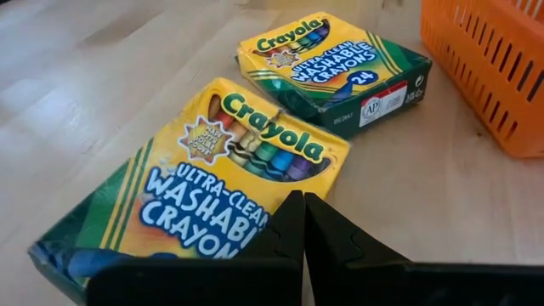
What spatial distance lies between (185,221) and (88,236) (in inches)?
1.35

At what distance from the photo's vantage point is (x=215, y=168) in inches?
4.50

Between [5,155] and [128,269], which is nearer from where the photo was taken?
[128,269]

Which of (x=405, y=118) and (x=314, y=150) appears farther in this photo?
(x=405, y=118)

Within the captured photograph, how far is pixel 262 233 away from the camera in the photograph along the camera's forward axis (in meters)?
0.070

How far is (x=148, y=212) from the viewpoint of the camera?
0.338ft

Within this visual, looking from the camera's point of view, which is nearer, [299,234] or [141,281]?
[141,281]

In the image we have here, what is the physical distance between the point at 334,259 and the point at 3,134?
10.57 inches

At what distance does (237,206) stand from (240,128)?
0.037m

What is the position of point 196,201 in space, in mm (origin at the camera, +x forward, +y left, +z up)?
(105, 30, -18)

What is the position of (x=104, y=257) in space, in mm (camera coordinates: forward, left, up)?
(93, 58, -35)

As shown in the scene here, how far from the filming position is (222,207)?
4.09 inches

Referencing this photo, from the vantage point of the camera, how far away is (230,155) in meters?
0.118

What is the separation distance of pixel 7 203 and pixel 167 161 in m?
0.136

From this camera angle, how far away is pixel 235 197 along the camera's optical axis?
0.106 m

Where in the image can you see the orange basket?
(489, 69)

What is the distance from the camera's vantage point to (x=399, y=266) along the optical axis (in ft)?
0.125

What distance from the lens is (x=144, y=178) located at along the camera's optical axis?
4.38 inches
